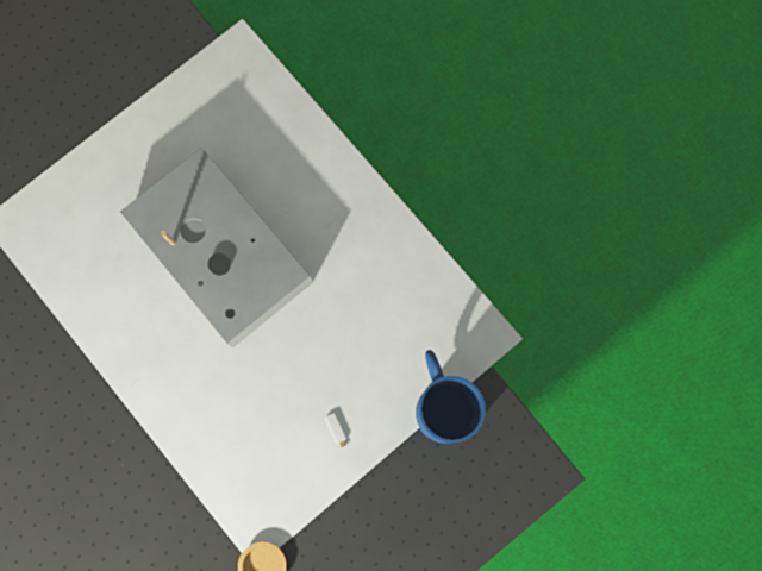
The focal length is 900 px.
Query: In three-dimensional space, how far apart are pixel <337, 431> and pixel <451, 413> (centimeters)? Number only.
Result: 14
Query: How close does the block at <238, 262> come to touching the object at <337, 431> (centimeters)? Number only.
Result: 13
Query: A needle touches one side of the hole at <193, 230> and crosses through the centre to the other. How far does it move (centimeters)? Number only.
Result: 3
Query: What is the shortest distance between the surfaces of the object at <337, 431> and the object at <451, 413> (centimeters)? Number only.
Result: 8
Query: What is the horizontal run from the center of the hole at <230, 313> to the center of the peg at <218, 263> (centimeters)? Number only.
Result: 6
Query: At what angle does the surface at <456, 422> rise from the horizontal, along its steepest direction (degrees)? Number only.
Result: 0
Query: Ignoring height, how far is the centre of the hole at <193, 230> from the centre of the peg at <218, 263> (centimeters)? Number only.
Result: 5
